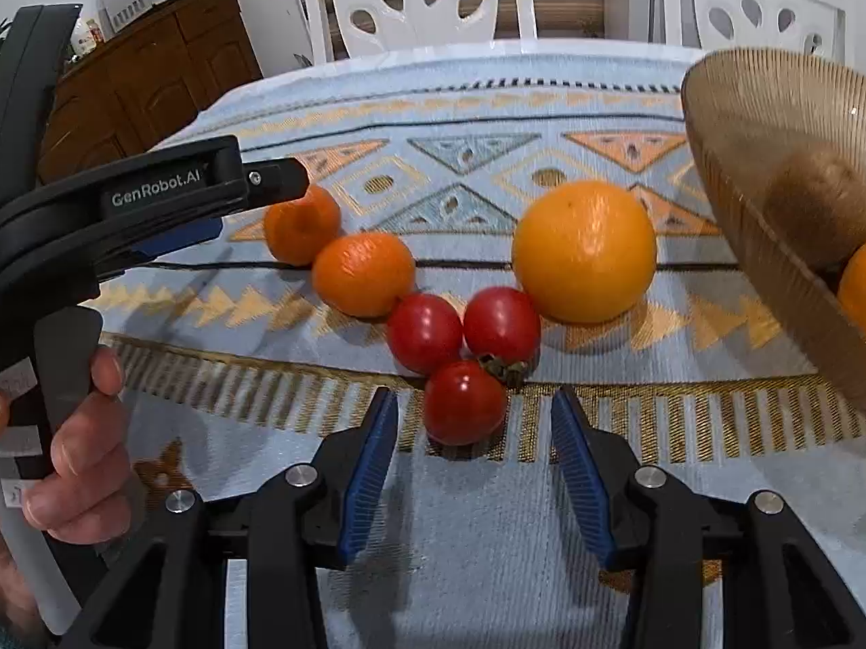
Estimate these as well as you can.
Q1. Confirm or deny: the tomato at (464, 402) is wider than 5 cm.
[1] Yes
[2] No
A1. 2

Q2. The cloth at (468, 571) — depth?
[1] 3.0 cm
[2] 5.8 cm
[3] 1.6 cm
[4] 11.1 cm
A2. 4

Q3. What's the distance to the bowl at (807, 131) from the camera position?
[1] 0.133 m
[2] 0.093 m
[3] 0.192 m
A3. 3

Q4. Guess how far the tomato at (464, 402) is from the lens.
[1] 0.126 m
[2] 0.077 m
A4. 1

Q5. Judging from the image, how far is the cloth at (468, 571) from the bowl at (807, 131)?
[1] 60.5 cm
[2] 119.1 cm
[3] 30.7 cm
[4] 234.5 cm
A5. 3

